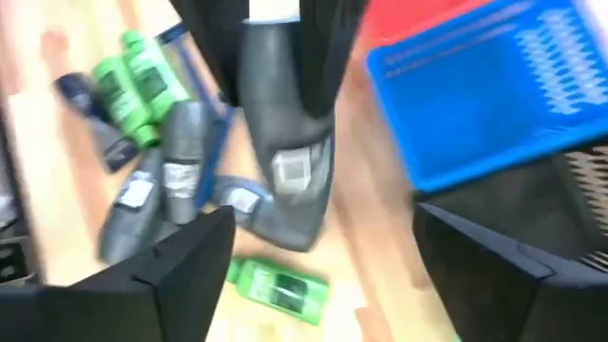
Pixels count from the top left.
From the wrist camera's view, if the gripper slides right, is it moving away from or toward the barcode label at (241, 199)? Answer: Away from
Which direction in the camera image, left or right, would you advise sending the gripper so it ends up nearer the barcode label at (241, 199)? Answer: Left
